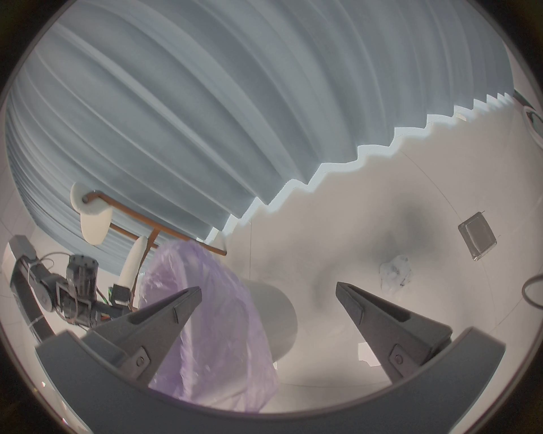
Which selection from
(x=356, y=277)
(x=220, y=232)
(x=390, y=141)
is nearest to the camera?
(x=356, y=277)

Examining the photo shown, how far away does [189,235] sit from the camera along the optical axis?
0.963 meters

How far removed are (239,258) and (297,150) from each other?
57.1cm

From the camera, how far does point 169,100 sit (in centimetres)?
32.6

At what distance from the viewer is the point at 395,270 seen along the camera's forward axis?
0.910ft

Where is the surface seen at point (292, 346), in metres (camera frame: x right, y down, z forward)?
(0.070, 0.410, 0.366)

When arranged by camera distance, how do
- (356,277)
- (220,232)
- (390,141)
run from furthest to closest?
(220,232) > (390,141) > (356,277)

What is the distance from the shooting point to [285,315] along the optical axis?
436 mm

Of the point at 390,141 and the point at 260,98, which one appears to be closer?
the point at 260,98

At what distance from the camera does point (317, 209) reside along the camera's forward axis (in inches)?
22.94

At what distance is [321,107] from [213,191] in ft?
1.866

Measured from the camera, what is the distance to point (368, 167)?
1.702ft

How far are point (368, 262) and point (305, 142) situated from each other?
1.639ft

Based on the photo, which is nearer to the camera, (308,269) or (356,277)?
(356,277)

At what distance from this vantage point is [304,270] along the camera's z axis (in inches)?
19.20

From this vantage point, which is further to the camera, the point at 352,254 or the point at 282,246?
the point at 282,246

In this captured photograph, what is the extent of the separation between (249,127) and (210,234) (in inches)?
29.54

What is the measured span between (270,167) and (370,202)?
0.442 m

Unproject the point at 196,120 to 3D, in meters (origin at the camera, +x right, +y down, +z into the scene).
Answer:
(-0.252, -0.329, 0.404)

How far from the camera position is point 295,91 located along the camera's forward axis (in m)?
0.384

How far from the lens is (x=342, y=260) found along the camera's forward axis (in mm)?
428

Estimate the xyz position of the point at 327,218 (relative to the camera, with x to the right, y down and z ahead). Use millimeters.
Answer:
(216, 6, 532)

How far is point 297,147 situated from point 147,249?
0.763m
